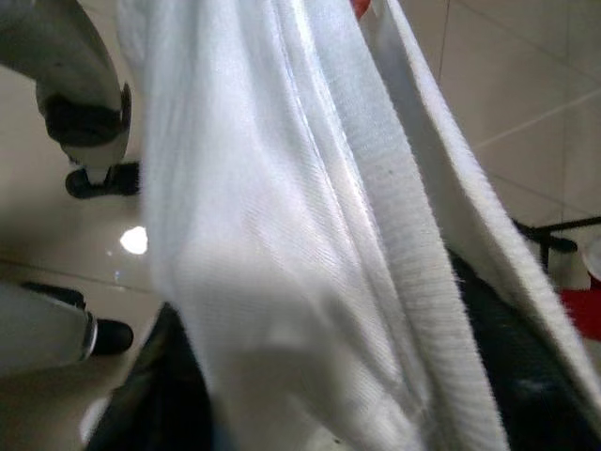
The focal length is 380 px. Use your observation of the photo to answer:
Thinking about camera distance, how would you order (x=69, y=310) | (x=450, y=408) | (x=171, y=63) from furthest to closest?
1. (x=69, y=310)
2. (x=171, y=63)
3. (x=450, y=408)

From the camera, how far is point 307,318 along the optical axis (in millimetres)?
69

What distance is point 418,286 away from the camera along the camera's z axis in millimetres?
63

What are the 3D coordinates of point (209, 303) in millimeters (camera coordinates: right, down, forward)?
(-16, 14, 65)

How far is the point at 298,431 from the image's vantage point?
0.232 ft

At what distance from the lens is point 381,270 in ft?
0.218

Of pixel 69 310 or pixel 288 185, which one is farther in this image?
pixel 69 310

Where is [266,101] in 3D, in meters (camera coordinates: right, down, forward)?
(-0.007, -0.024, 0.075)

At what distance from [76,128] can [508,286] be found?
0.467m

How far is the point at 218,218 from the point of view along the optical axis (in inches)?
2.72

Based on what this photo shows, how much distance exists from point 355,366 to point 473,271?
0.029 meters

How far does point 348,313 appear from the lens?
0.222 feet

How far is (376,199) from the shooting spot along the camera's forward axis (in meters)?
0.067

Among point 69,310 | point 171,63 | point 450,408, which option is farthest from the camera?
point 69,310

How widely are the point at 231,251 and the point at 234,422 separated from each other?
3.0 cm

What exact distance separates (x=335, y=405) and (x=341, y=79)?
0.198 feet

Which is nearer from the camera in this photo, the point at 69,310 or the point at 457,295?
the point at 457,295

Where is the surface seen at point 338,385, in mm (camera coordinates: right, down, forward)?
(7, 30, 68)

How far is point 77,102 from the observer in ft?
1.337

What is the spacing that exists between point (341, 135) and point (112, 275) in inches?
29.73

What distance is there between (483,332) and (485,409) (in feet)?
0.039

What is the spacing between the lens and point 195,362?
6.5 cm
